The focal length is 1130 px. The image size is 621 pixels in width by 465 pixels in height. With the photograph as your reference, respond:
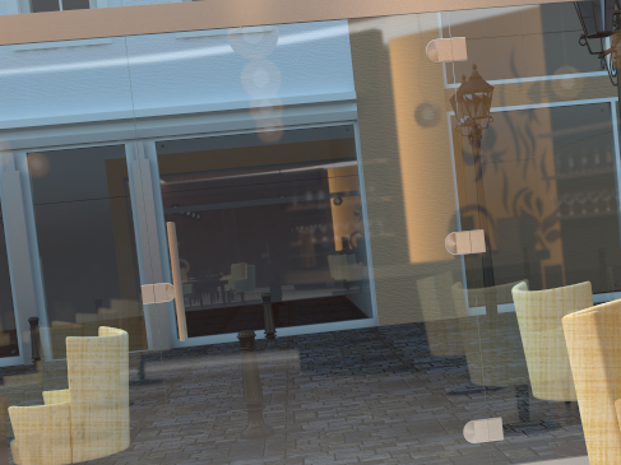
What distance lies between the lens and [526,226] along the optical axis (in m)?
5.88

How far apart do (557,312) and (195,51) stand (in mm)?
2299

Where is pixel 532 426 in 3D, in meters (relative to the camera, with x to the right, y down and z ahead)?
(1.17, 1.03, 5.87)

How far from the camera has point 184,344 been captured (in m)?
5.84

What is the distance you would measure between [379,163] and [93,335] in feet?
5.55

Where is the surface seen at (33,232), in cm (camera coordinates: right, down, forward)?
(-137, 1, 584)

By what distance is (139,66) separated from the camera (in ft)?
19.2

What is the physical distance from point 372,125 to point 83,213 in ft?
5.01

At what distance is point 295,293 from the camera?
5.85 metres

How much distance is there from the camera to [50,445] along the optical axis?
582 cm

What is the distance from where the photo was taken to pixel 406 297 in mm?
5864

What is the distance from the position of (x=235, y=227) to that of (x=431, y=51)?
1358 mm

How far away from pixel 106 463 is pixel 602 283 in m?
2.74

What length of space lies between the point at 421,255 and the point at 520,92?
3.28 feet

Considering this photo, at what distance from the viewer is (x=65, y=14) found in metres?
5.84

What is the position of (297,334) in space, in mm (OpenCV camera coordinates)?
(-64, 527, 5851)

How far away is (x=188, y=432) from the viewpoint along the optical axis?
5.83 meters

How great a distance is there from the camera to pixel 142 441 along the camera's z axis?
5834 millimetres
